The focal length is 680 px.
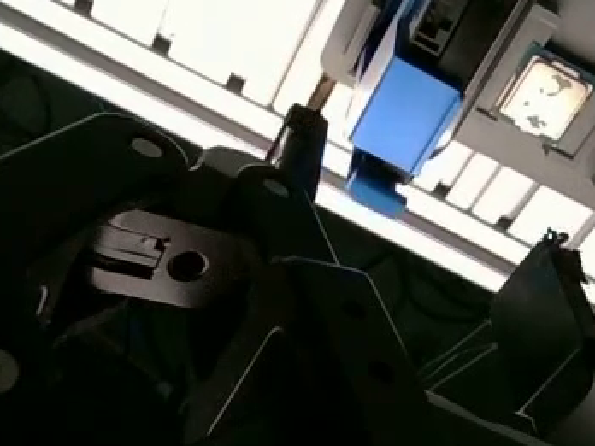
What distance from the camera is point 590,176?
1.071 ft

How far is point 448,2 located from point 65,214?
11.4cm

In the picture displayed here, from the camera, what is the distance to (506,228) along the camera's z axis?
36.2 centimetres

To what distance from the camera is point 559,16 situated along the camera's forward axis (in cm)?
29.0

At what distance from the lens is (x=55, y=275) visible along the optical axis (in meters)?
0.086

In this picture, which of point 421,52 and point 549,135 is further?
point 549,135

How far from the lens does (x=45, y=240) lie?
3.26 inches

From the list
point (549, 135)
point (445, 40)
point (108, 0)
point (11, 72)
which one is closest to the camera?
point (445, 40)

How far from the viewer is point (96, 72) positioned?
1.148 ft

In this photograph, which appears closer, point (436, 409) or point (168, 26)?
point (436, 409)

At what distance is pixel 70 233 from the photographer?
8.6cm

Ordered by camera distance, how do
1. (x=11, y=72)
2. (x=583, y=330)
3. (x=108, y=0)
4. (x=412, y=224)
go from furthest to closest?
(x=11, y=72) > (x=412, y=224) > (x=108, y=0) > (x=583, y=330)

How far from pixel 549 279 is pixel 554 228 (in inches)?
9.49

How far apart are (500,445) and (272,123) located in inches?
11.02

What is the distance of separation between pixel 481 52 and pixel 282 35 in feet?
0.575

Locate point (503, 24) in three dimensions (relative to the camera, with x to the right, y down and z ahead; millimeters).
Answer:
(51, -49, 165)

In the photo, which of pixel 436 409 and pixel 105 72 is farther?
pixel 105 72

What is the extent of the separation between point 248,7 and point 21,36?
113 millimetres

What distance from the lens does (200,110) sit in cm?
35.5

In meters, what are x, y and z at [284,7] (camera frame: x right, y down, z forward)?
(-0.005, -0.100, 0.323)

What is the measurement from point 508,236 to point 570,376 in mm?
259

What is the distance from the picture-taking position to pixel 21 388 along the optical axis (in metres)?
0.065

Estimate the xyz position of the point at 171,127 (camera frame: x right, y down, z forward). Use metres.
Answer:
(-0.064, -0.049, 0.359)
